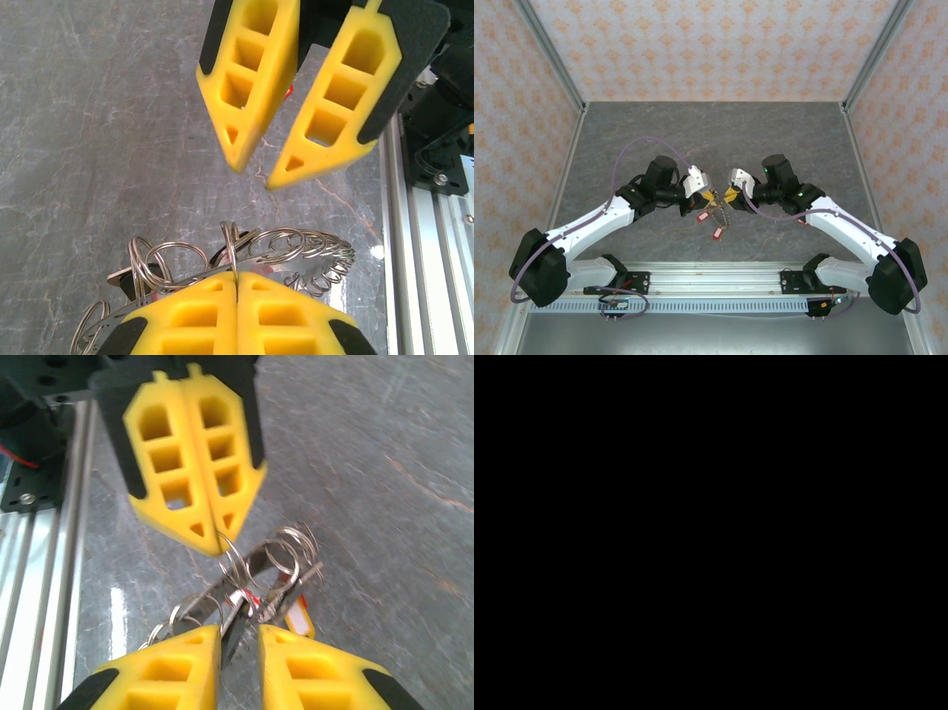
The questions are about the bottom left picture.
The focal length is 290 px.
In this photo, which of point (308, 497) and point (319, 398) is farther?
point (319, 398)

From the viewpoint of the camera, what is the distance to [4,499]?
1.135 ft

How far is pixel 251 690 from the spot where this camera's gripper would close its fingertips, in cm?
17.6

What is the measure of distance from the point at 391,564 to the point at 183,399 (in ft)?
0.921

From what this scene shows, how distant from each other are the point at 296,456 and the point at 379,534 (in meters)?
0.146

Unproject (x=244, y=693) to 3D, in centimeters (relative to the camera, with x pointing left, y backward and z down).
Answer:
(-0.4, -23.8, 13.6)

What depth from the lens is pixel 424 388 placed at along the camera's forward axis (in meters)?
0.467

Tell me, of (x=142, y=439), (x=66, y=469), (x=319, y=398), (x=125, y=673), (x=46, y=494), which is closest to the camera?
(x=125, y=673)

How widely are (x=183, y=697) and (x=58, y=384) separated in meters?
0.116

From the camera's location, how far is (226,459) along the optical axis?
103mm

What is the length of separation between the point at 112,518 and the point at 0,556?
4.83 inches

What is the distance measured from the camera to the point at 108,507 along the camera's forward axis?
13.66 inches

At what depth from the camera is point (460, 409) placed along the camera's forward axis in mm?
435

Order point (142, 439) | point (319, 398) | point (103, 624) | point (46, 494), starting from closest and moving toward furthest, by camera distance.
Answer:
point (142, 439), point (103, 624), point (46, 494), point (319, 398)

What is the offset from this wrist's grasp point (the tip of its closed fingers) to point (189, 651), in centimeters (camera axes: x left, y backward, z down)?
(1.3, 2.1, -0.5)

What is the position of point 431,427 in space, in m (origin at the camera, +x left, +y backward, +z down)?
(-0.275, -0.413, -0.147)

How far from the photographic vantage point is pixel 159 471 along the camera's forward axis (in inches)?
4.11

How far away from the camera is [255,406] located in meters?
0.102

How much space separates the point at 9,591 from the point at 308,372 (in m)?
0.531

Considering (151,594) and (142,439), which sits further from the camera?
(151,594)

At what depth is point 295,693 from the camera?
5.6 cm

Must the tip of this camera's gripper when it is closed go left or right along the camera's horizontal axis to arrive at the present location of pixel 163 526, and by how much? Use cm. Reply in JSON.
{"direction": "left", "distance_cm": 2.7}

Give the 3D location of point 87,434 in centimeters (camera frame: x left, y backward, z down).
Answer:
(22.3, -42.1, -14.0)

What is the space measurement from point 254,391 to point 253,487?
0.110 feet

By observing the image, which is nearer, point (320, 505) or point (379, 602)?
point (379, 602)

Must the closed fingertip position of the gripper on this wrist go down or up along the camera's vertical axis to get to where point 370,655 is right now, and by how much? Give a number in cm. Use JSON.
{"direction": "down", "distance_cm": 7.4}

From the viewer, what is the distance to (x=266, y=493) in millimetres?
353
